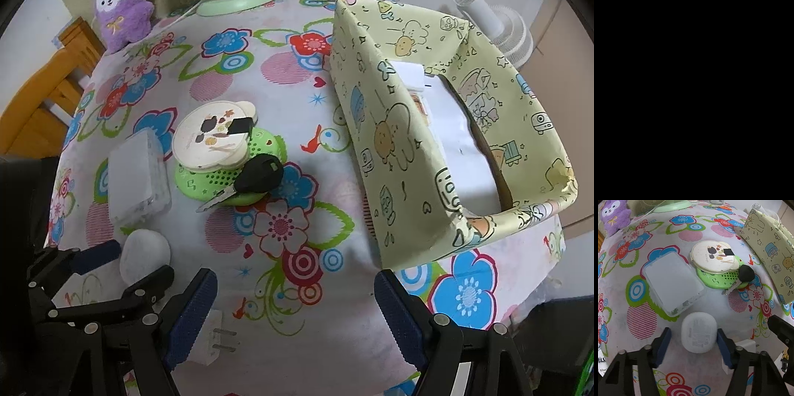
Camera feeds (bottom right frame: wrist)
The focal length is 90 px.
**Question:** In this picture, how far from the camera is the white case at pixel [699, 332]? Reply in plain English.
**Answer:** I'd estimate 104 mm.

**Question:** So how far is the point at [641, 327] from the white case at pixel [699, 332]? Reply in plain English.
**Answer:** About 89 mm, straight-line.

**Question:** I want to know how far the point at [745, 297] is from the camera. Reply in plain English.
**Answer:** Somewhere near 141 mm.

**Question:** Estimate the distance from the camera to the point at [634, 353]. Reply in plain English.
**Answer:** It's roughly 60 mm from the lens.

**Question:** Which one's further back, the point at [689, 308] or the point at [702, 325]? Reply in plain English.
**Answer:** My answer is the point at [689, 308].

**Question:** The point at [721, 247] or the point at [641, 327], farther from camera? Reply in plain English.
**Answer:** The point at [721, 247] lies farther out.

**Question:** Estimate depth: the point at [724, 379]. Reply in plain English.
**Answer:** 102 mm.

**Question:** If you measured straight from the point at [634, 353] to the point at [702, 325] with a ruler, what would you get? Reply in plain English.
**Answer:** Roughly 82 mm.

